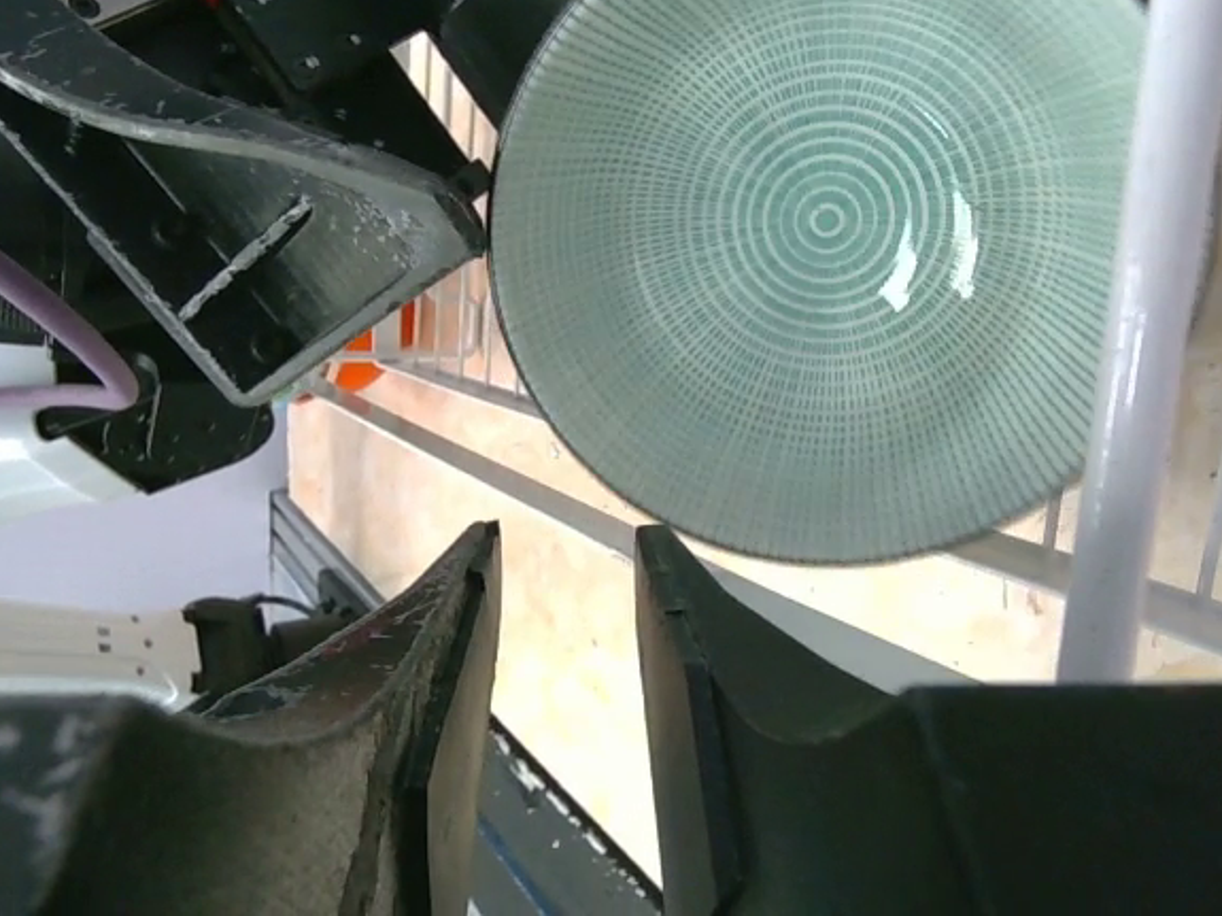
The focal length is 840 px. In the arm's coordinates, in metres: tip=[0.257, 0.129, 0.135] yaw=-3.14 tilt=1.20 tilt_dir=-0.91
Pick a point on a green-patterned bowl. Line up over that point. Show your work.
Green-patterned bowl: at (808, 181)
Where the gripper would land: (678, 514)
Error right in the picture ≈ 0.017 m
Error up in the picture ≈ 0.063 m
Picture right, in the arm's axes = (cos(yaw), sin(yaw)) = (cos(-3.14), sin(-3.14)) = (-1.000, -0.002)
Picture up, in the arm's axes = (-sin(yaw), cos(yaw)) = (0.002, -1.000)
Move = error right × picture right + error up × picture up = 0.017 × (-1.000, -0.002) + 0.063 × (0.002, -1.000) = (-0.017, -0.063) m
New position = tip + move = (0.257, 0.129) + (-0.017, -0.063) = (0.240, 0.066) m
Distance to move = √((-0.017)² + (-0.063)²) = 0.065 m
Already lined up (within 0.02 m)? 0.065 ≥ 0.02, so no
